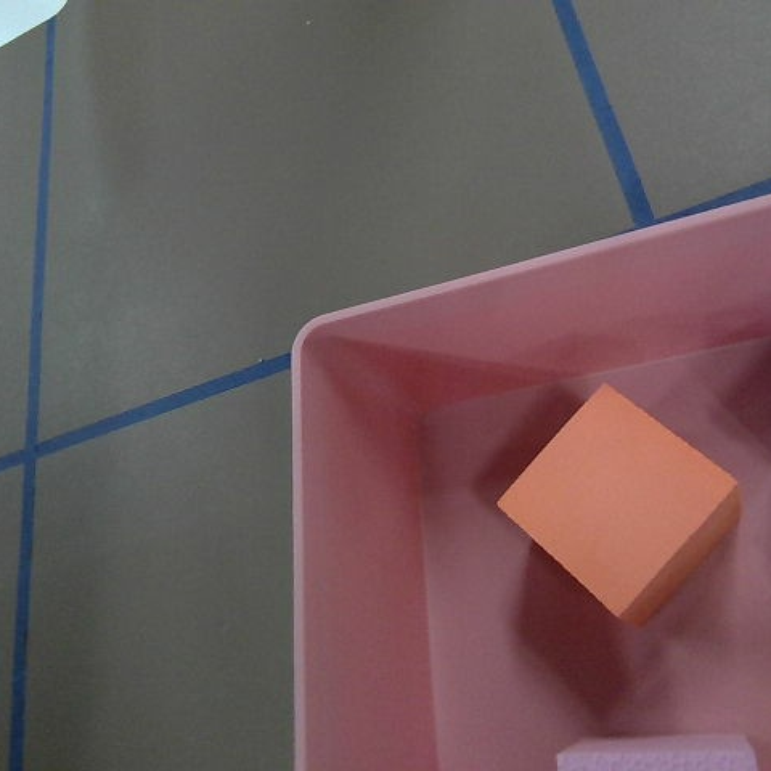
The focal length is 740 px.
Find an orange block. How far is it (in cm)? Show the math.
Position in the image: (627, 505)
Edges: (552, 438), (696, 566)
Size in pixels = √((696 - 552)² + (566 - 438)²) = 193 px
Real size ≈ 7.6 cm
Depth = focal length × real size / size in pixels = 740 × 7.6 / 193 = 29.1 cm
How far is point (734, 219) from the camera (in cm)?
23.9
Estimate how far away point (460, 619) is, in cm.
33.7
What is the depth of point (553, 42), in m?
0.43
